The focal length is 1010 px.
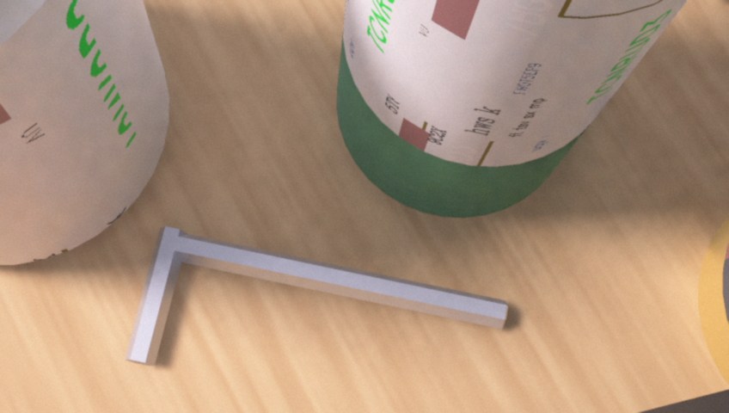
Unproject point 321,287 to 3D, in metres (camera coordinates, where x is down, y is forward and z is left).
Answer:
(0.019, 0.236, 0.010)

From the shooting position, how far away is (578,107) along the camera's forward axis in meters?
0.184

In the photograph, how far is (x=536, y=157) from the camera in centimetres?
20.9

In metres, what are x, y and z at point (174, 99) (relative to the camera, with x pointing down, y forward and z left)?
(-0.027, 0.251, 0.047)

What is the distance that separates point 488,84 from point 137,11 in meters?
0.071

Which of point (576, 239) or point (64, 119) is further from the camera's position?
point (576, 239)

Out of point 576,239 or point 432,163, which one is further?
point 576,239

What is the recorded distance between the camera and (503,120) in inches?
7.25

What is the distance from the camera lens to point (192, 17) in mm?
258

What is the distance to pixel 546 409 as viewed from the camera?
23.6 centimetres

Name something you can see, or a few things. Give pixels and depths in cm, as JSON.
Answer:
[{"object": "hex key", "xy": [291, 274], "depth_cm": 23.4}]

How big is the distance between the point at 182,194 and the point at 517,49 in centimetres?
11.3

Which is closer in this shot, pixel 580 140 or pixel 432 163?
pixel 432 163

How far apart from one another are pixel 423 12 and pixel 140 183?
0.100 m

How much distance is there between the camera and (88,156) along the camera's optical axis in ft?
0.644

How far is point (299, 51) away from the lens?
25.7 centimetres

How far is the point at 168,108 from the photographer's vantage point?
24.4 cm

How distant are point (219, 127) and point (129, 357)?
0.199 ft
